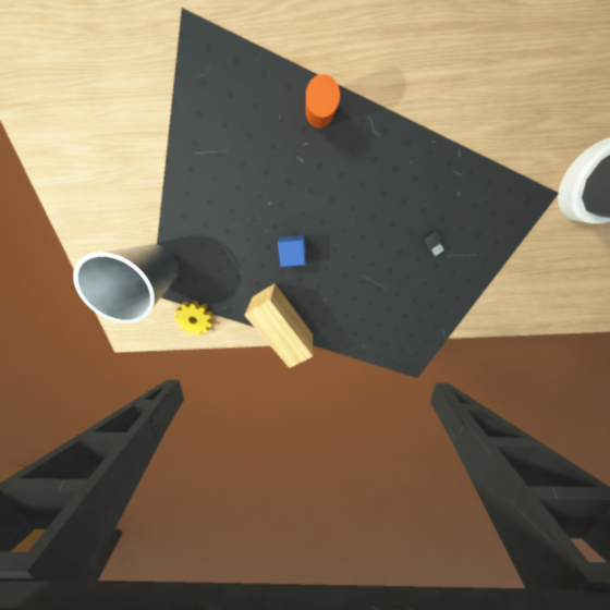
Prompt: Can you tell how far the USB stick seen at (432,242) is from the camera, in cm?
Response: About 32.0 centimetres.

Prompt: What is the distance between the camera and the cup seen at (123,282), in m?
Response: About 0.319 metres.

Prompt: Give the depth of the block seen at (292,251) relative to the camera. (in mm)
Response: About 305 millimetres.

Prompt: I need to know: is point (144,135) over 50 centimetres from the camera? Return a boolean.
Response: False

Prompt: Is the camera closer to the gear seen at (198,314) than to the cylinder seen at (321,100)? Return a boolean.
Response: False

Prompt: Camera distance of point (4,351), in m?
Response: About 1.198 metres.

